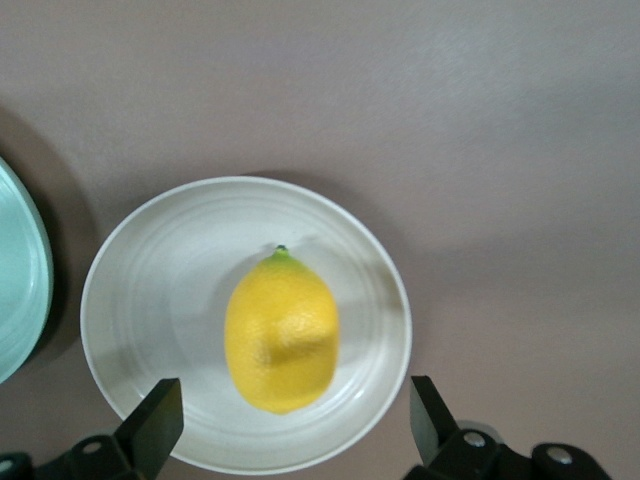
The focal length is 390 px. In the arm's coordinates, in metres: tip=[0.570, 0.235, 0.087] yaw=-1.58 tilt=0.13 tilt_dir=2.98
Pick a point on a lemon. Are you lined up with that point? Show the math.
Lemon: at (282, 332)
Where the gripper would land: (301, 346)
Gap right in the image ≈ -0.009 m
Gap up in the image ≈ 0.007 m
Image right, in the arm's axes = (cos(yaw), sin(yaw)) = (cos(-1.58), sin(-1.58)) = (-0.009, -1.000)
Image up, in the arm's axes = (-sin(yaw), cos(yaw)) = (1.000, -0.009)
Move = gap right × image right + gap up × image up = -0.009 × (-0.009, -1.000) + 0.007 × (1.000, -0.009) = (0.007, 0.009) m
New position = tip + move = (0.570, 0.235) + (0.007, 0.009) = (0.577, 0.244) m
Length of the move = √(0.007² + 0.009²) = 0.011 m
Lined up (within 0.02 m)? 0.011 < 0.02, so yes
